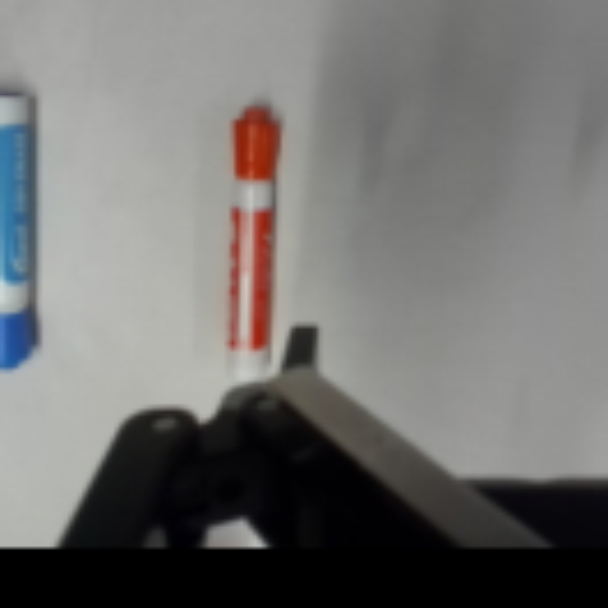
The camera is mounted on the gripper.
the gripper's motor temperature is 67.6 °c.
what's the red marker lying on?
it's lying on a pale, whitish-grey surface.
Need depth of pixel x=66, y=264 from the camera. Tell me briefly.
Maybe 26 cm.
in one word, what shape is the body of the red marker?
cylindrical
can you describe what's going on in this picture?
a red and white marker lies on a pale surface, with part of a blue and white one at the left edge. a dark gripper reaches in from the bottom, close to the red marker. the image is a bit blurry and the right side is in shadow.
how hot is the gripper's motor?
67.6 °c
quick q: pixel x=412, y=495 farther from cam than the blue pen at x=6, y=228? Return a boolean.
false
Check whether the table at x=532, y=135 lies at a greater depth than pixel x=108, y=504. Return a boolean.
true
